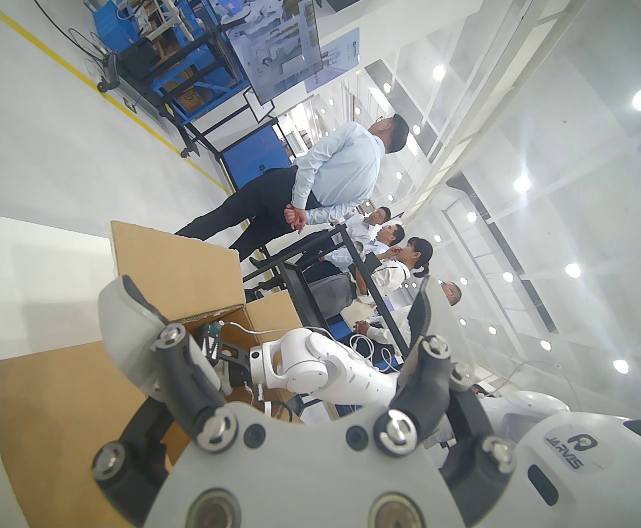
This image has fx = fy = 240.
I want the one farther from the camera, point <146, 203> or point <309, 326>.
point <146, 203>
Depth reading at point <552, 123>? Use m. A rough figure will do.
3.5 m
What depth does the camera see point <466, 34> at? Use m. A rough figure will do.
3.5 m
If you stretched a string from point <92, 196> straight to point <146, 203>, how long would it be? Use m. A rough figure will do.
0.4 m
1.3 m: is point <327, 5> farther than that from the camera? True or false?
true
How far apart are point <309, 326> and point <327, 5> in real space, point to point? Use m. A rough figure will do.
3.7 m
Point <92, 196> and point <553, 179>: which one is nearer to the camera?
point <92, 196>
